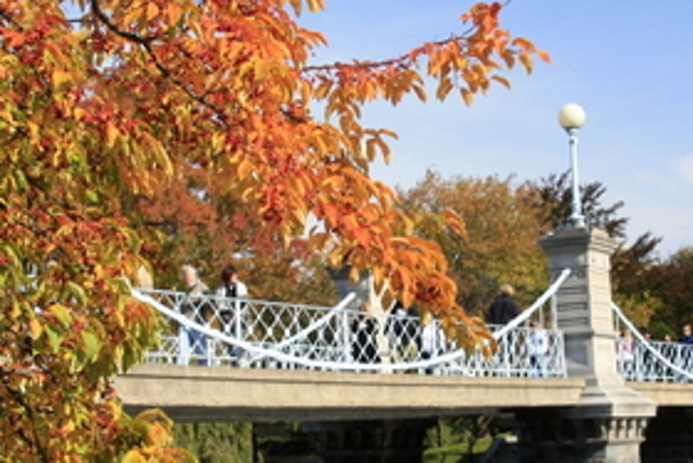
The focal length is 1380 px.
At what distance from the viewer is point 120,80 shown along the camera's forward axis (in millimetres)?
5837

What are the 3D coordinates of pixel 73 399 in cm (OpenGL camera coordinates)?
(-103, -64, -524)

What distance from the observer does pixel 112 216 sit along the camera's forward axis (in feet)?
18.1

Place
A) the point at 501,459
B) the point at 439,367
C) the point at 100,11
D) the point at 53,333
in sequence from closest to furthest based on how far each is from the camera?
the point at 53,333 → the point at 100,11 → the point at 439,367 → the point at 501,459

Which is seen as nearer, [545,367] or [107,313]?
[107,313]

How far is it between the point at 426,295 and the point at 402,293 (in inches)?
7.1

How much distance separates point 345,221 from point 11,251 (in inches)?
46.4

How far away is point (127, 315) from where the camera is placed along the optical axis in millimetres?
5256

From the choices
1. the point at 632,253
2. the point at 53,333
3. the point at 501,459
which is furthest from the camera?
the point at 632,253

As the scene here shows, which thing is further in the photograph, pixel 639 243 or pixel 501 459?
pixel 639 243

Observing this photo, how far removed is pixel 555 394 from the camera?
20.6m

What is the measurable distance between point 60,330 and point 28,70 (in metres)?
0.99

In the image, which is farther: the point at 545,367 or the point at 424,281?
the point at 545,367

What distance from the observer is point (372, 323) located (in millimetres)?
19424

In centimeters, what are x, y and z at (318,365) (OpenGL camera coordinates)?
(-33, -156, -1602)

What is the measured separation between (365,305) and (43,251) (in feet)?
48.6

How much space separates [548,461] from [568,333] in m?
2.08

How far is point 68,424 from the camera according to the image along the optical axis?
524cm

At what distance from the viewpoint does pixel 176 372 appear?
13391 millimetres

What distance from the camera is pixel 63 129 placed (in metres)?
5.22

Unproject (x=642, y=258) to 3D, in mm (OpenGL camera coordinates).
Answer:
(8269, -754, -38259)

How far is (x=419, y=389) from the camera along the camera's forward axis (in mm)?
17652

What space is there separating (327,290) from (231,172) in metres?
30.6
